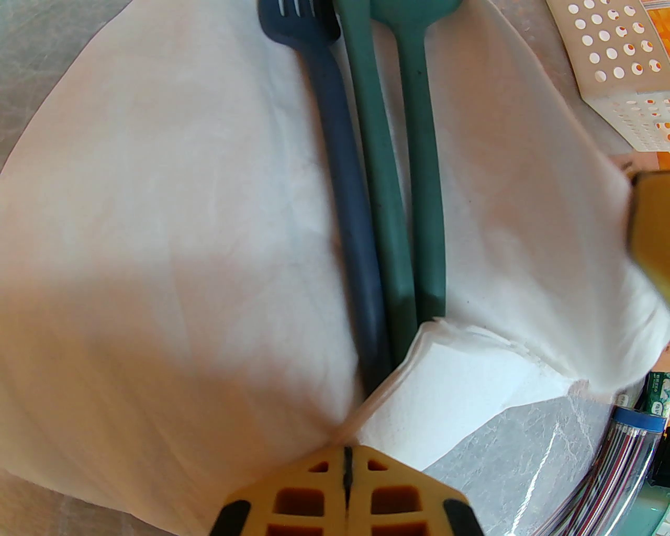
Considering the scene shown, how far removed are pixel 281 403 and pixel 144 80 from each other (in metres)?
0.085

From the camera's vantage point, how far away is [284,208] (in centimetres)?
7.9

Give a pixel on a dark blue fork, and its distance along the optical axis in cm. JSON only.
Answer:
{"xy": [349, 210], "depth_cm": 8.3}

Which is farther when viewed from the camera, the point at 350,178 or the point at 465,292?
the point at 465,292

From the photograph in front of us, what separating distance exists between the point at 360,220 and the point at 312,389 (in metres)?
0.043

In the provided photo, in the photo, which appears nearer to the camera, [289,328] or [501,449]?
[289,328]

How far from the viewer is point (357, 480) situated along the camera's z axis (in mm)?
67

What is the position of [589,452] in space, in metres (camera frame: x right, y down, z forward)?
(0.225, 0.155, 0.220)

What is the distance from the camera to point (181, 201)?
68 mm

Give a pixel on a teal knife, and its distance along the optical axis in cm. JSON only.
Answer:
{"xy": [382, 183], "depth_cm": 8.4}

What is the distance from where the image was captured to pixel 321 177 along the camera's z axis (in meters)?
0.082

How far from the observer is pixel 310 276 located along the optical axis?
0.272ft

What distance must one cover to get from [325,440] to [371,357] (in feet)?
0.086

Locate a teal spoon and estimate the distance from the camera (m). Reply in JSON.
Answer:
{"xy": [426, 183], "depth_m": 0.089}

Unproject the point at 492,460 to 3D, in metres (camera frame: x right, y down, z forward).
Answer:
(0.070, 0.082, 0.132)

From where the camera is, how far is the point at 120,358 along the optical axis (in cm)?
6.3

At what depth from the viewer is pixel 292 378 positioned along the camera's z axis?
8.2 centimetres

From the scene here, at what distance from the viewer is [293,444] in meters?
0.083

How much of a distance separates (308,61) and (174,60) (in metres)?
0.034

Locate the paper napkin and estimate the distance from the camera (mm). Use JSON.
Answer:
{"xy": [156, 236], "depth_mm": 66}
